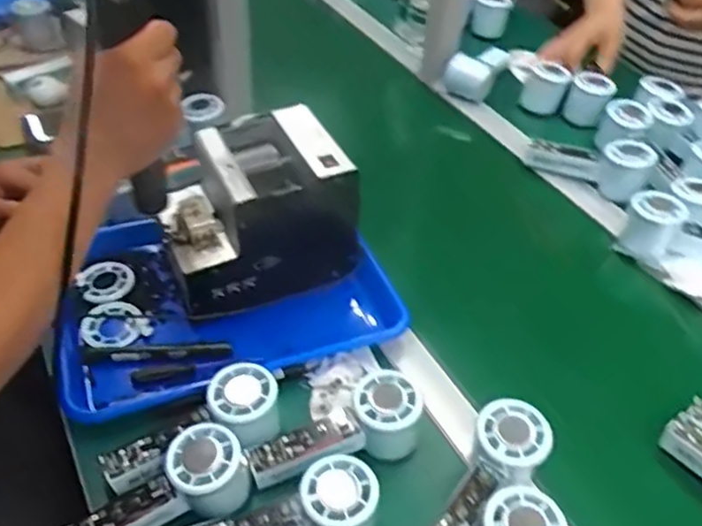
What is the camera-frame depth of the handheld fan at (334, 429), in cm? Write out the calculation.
Edge pixels: (246, 455), (421, 396)
Actual size across the view ≈ 15.2 cm
Apparent size = sqrt((421 - 246)^2 + (455 - 396)^2) = 185 px
Focal length ≈ 670 px
Distance = focal length * actual size / apparent size = 670 * 15.2 / 185 = 55.0 cm
